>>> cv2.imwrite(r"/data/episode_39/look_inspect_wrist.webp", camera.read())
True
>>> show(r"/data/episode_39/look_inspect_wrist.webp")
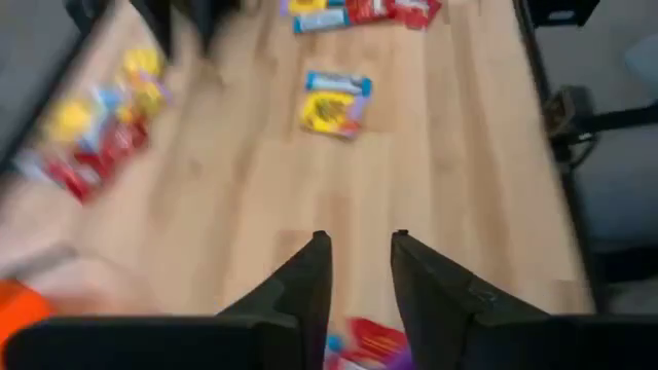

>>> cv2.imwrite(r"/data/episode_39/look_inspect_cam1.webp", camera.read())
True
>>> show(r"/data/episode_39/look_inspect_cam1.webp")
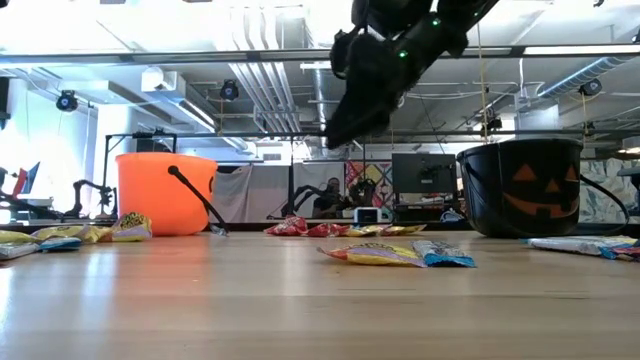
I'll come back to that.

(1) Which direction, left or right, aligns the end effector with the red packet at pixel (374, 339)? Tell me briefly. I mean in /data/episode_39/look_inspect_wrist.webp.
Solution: Looks like right.
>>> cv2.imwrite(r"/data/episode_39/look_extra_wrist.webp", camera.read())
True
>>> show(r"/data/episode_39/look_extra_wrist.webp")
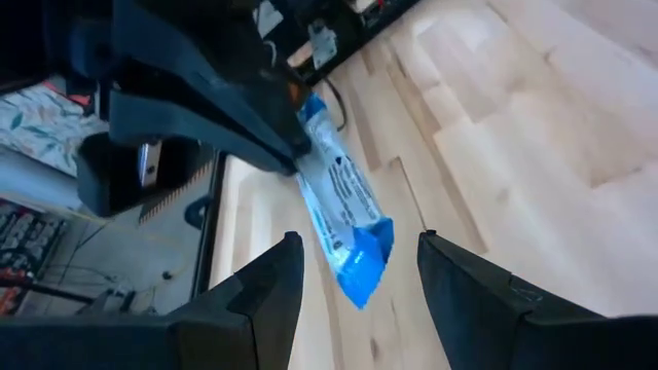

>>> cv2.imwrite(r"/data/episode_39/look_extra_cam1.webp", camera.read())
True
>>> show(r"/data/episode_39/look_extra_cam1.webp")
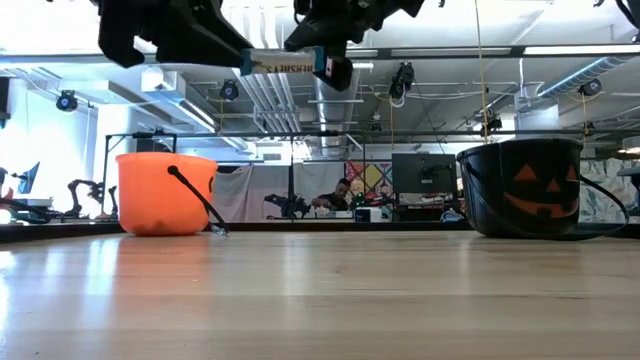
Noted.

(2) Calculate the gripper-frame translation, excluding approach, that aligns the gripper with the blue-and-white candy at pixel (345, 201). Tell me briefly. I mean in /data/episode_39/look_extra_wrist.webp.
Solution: About 6 mm left and 12 mm up.
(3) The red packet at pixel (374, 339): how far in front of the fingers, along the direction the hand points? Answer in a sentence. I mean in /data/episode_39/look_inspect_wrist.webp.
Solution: That'd be 154 mm.
